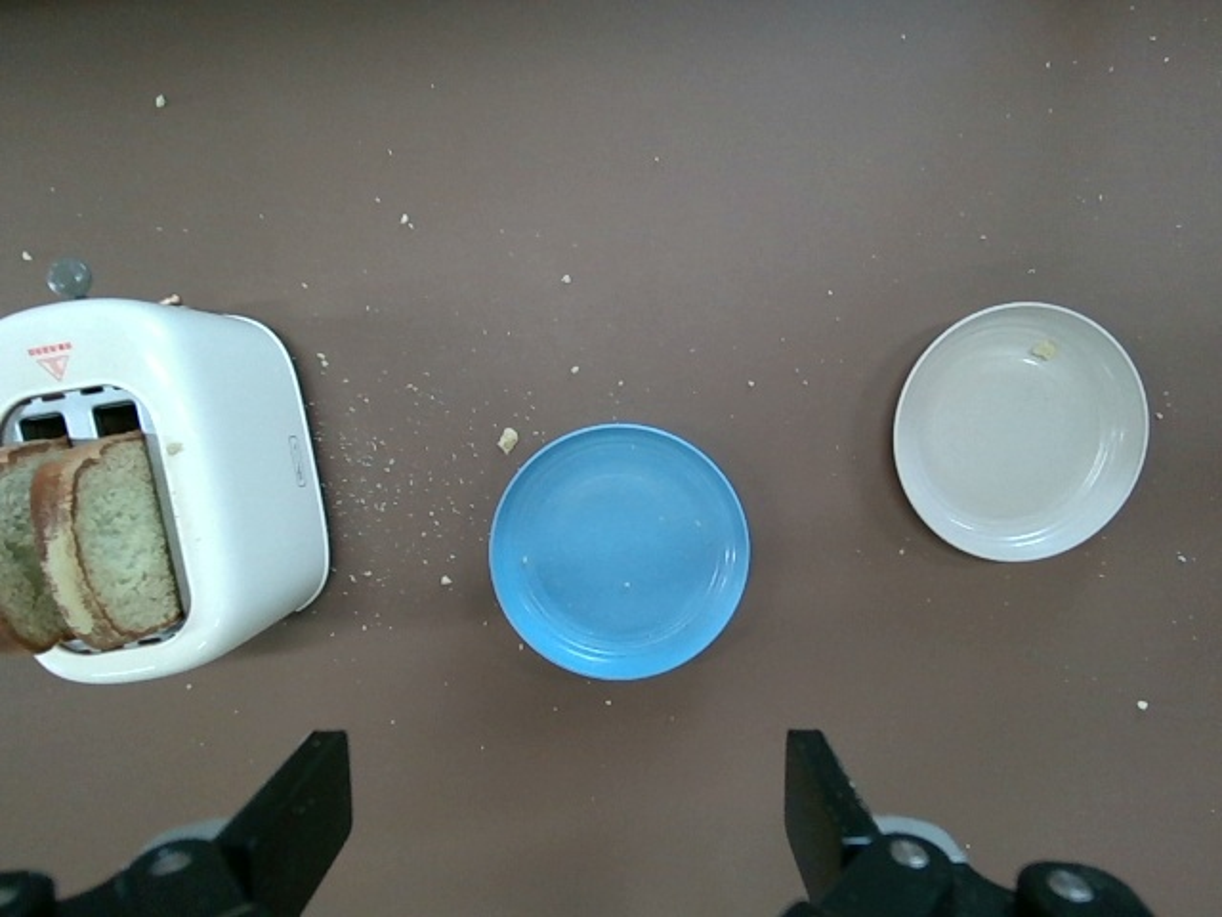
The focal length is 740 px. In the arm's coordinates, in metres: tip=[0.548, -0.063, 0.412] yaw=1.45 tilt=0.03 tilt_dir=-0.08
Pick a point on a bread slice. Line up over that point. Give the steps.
Bread slice: pixel (100, 533)
Spot straight below the gripper: (604, 485)
Offset right in the image ≈ -0.257 m
Offset up in the image ≈ 0.006 m (measured in the arm's xy plane; from this camera angle, the point appears below the landing spot)
Image right, in the arm's axes = (cos(yaw), sin(yaw)) = (cos(1.45), sin(1.45)) = (0.121, 0.993)
Image up, in the arm's axes = (-sin(yaw), cos(yaw)) = (-0.993, 0.121)
Move = offset right × image right + offset up × image up = -0.257 × (0.121, 0.993) + 0.006 × (-0.993, 0.121) = (-0.037, -0.254) m
New position = tip + move = (0.548, -0.063) + (-0.037, -0.254) = (0.511, -0.317) m
Distance to move = √((-0.037)² + (-0.254)²) = 0.257 m
Already lined up (within 0.02 m)? 0.257 ≥ 0.02, so no
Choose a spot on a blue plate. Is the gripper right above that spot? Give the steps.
Blue plate: pixel (621, 545)
Spot straight below the gripper: (604, 485)
Offset right in the image ≈ 0.013 m
Offset up in the image ≈ -0.048 m
Image right, in the arm's axes = (cos(yaw), sin(yaw)) = (cos(1.45), sin(1.45)) = (0.121, 0.993)
Image up, in the arm's axes = (-sin(yaw), cos(yaw)) = (-0.993, 0.121)
Move = offset right × image right + offset up × image up = 0.013 × (0.121, 0.993) + (-0.048) × (-0.993, 0.121) = (0.049, 0.007) m
New position = tip + move = (0.548, -0.063) + (0.049, 0.007) = (0.597, -0.056) m
Distance to move = √(0.049² + 0.007²) = 0.049 m
Lined up (within 0.02 m)? 0.049 ≥ 0.02, so no
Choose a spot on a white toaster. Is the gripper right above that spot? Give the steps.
White toaster: pixel (90, 367)
Spot straight below the gripper: (604, 485)
Offset right in the image ≈ -0.283 m
Offset up in the image ≈ 0.093 m
Image right, in the arm's axes = (cos(yaw), sin(yaw)) = (cos(1.45), sin(1.45)) = (0.121, 0.993)
Image up, in the arm's axes = (-sin(yaw), cos(yaw)) = (-0.993, 0.121)
Move = offset right × image right + offset up × image up = -0.283 × (0.121, 0.993) + 0.093 × (-0.993, 0.121) = (-0.127, -0.270) m
New position = tip + move = (0.548, -0.063) + (-0.127, -0.270) = (0.421, -0.333) m
Distance to move = √((-0.127)² + (-0.270)²) = 0.298 m
Lined up (within 0.02 m)? 0.298 ≥ 0.02, so no
